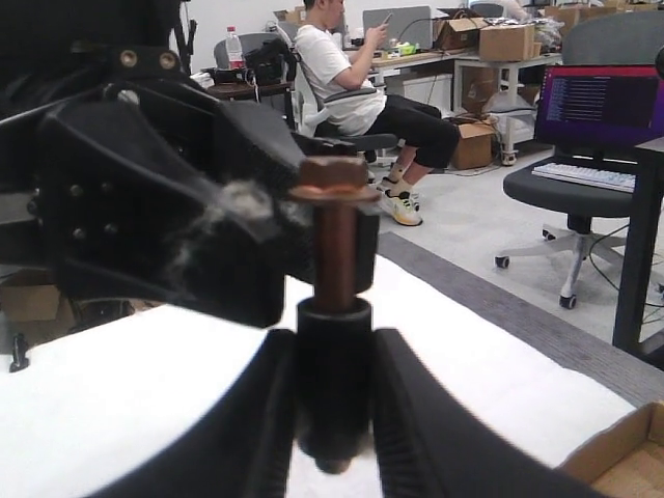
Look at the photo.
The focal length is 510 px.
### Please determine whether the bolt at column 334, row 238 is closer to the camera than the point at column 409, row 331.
Yes

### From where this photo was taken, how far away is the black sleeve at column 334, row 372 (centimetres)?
Roughly 10.6 centimetres

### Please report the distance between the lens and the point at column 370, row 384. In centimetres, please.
Roughly 11.0 centimetres

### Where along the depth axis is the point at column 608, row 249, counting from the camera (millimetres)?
Roughly 1984 millimetres

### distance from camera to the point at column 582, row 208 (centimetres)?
Roughly 175.6 centimetres

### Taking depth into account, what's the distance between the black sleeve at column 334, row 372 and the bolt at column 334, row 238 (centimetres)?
Roughly 2.8 centimetres

